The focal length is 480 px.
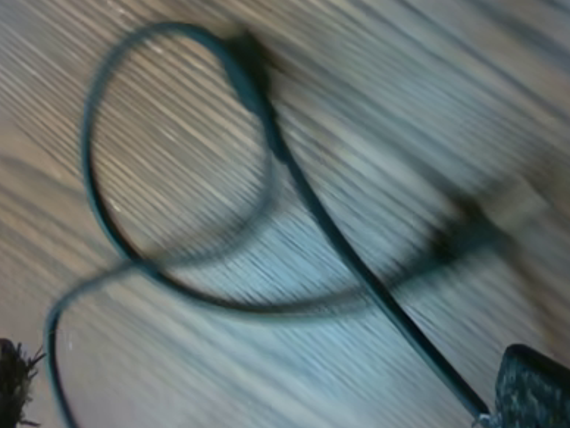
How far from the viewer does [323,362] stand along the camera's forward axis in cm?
16.7

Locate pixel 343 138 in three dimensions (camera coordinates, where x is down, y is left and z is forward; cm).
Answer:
(-2.2, -1.7, 14.0)

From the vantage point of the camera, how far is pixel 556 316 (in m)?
0.13

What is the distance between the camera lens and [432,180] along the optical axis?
0.13m

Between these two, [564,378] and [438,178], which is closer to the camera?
[564,378]

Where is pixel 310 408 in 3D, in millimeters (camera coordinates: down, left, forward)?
(70, -9, 176)

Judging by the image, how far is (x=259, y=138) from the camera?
15.1cm

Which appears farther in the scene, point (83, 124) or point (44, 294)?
point (44, 294)

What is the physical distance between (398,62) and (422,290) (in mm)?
67

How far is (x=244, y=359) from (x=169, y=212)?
6.2 cm

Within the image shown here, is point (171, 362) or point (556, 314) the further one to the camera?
point (171, 362)

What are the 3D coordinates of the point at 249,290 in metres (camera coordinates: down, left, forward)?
(0.027, 0.013, 0.171)

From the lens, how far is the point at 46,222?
20.6cm

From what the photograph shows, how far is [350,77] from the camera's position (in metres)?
0.13

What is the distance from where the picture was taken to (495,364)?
0.468 feet

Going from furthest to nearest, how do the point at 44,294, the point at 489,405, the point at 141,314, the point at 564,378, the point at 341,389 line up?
the point at 44,294 → the point at 141,314 → the point at 341,389 → the point at 489,405 → the point at 564,378

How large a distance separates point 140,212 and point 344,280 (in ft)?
0.27

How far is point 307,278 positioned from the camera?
0.16m

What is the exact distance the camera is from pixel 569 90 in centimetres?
11.4

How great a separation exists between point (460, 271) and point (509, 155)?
3.5 centimetres

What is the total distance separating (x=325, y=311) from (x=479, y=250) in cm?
5.3

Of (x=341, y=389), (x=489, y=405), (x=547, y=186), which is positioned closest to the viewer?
(x=547, y=186)
